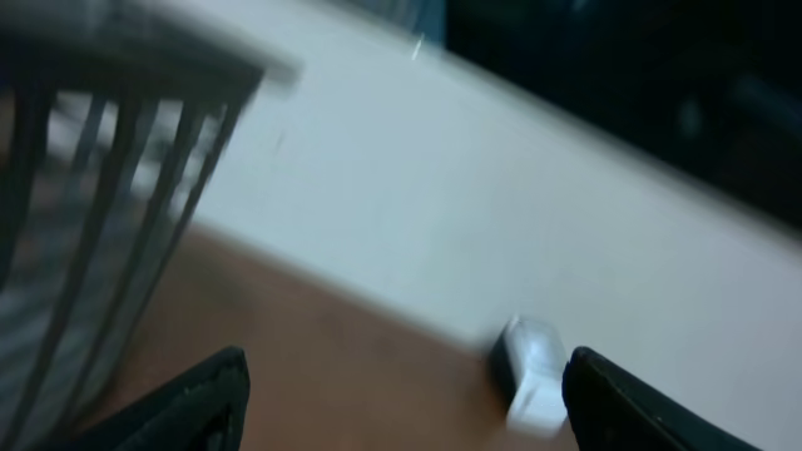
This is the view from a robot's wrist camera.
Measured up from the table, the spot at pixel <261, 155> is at 16 centimeters.
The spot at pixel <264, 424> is 0 centimeters above the table.
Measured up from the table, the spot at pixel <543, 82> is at 44 centimeters.
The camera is 30 centimeters above the table.
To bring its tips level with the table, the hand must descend 24 centimeters.
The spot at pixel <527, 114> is 38 centimeters above the table.
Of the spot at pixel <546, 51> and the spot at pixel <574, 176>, the spot at pixel <546, 51> is higher.
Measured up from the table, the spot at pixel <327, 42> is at 35 centimeters.
